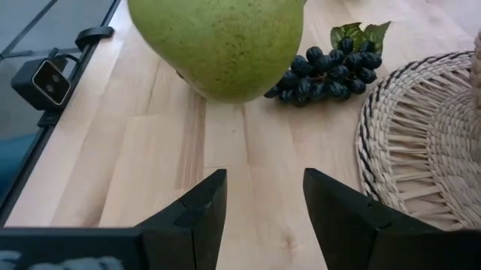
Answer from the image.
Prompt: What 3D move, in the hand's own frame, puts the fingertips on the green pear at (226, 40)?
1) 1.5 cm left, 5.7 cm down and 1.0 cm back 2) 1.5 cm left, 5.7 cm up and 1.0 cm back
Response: 2)

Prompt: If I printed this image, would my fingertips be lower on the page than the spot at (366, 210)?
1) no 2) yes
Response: 1)

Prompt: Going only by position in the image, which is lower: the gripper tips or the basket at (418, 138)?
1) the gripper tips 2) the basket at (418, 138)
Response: 1)

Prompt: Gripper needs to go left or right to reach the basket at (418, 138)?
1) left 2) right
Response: 2)

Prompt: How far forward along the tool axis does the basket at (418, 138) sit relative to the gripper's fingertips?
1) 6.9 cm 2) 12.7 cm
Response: 2)

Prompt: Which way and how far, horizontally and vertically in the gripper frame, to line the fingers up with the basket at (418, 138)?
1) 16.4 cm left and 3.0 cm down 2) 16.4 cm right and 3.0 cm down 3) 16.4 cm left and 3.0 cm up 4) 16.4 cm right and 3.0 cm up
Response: 2)

